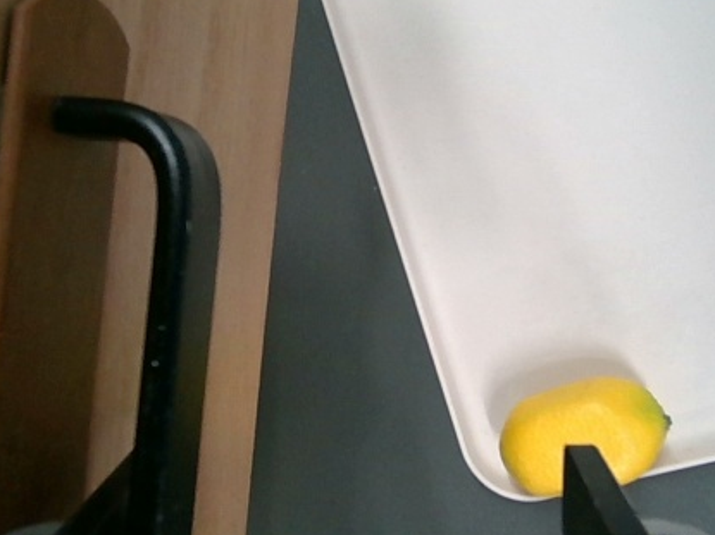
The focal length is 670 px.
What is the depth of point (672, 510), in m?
0.345
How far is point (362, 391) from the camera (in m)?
0.393
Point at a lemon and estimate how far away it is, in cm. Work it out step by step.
Pixel: (610, 413)
Edges: (500, 448), (668, 420)
Size in pixels = √((668 − 500)² + (448 − 420)²) = 170 px
Physical size ≈ 8.3 cm
Distance = focal length × physical size ÷ size in pixels = 670 × 8.3 ÷ 170 = 32.7 cm
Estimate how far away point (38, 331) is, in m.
0.133
